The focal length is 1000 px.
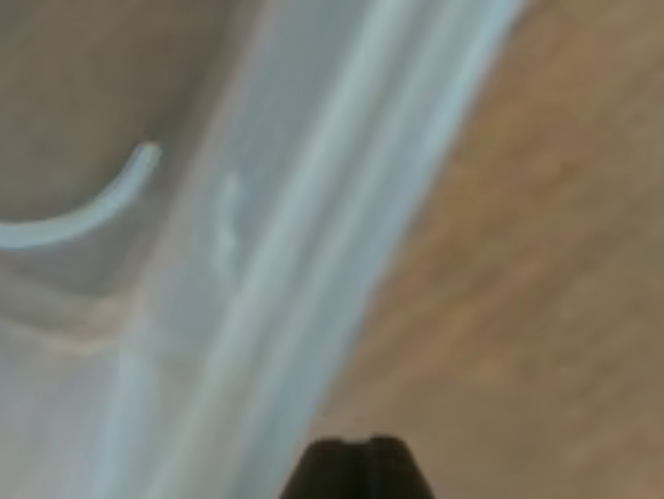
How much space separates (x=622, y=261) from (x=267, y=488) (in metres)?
0.079

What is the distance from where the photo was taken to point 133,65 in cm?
16.7

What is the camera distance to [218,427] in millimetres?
190

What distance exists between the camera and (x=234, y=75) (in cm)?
16.7

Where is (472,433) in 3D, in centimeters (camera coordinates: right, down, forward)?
(2.6, 3.4, 19.0)

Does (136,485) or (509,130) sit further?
(136,485)

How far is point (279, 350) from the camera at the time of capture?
0.185m

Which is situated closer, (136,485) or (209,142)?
(209,142)

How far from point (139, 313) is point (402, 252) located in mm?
48

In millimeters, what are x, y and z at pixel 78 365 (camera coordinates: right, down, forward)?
(-46, 21, 185)

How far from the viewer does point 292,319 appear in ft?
0.599

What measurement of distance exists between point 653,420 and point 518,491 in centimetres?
2.9

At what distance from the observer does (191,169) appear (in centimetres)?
17.3

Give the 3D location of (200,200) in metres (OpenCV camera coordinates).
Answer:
(-0.023, -0.009, 0.175)

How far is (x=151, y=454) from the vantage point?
0.629 feet

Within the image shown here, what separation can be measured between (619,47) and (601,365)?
0.059 meters

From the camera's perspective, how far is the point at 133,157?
0.172m

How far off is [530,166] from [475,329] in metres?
0.032

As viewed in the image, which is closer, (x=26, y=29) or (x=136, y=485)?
(x=26, y=29)

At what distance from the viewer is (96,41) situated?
165 mm

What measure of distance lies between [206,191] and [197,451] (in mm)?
51
